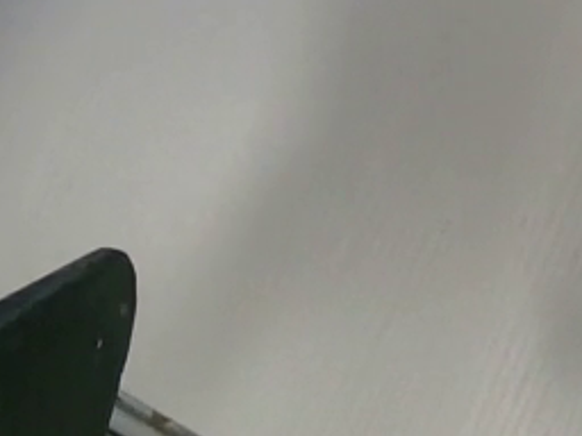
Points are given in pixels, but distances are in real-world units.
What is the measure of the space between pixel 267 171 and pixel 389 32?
81 mm

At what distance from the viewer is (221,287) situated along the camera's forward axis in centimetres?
40.0

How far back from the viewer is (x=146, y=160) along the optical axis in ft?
1.386

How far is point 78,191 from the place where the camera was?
43.7 centimetres

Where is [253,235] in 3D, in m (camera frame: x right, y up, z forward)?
(-0.015, -0.007, 0.395)

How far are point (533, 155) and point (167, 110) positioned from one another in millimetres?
172

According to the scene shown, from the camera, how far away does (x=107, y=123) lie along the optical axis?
0.433 meters

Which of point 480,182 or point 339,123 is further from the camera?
point 339,123

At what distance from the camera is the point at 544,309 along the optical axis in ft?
1.107

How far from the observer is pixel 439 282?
35.7 cm

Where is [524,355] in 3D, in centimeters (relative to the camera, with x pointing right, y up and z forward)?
(9.0, -5.3, 34.0)

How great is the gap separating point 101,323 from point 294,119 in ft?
0.850

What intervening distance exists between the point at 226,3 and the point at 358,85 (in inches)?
3.09

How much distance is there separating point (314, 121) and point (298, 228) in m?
0.046

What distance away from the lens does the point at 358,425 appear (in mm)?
367

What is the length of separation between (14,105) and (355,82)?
0.181m

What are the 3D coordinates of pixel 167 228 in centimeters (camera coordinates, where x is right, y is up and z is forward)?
(-5.4, -0.4, 41.4)

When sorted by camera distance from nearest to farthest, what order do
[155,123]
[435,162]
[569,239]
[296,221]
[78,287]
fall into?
[78,287]
[569,239]
[435,162]
[296,221]
[155,123]

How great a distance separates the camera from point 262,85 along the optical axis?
399mm

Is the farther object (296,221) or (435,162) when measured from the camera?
(296,221)

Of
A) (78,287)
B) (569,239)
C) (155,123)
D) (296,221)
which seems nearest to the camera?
(78,287)

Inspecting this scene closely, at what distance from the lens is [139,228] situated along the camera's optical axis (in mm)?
421

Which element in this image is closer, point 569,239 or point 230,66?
point 569,239
